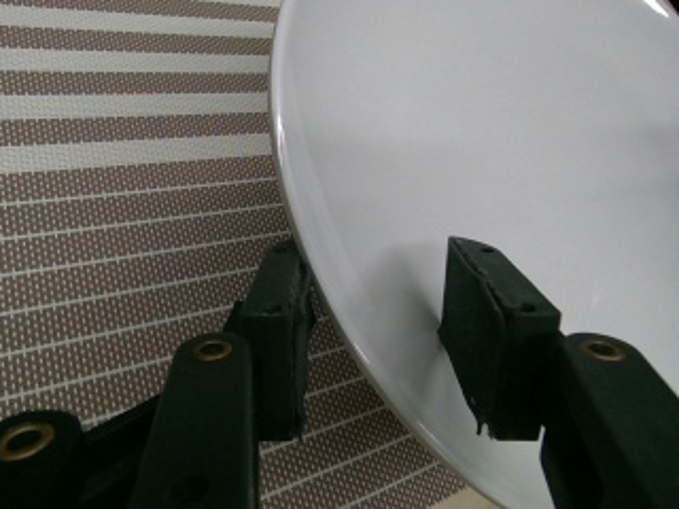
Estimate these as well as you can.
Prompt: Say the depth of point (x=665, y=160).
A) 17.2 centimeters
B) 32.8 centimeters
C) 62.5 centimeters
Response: A)

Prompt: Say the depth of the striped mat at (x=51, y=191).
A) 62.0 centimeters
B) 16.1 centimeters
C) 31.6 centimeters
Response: B)

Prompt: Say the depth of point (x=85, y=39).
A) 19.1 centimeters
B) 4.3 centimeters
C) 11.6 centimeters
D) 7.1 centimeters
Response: A)

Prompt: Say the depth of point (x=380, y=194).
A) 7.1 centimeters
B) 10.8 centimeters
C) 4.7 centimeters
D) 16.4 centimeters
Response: B)

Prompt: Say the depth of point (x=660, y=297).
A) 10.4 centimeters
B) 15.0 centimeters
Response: B)

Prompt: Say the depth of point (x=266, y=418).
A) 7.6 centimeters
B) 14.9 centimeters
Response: A)

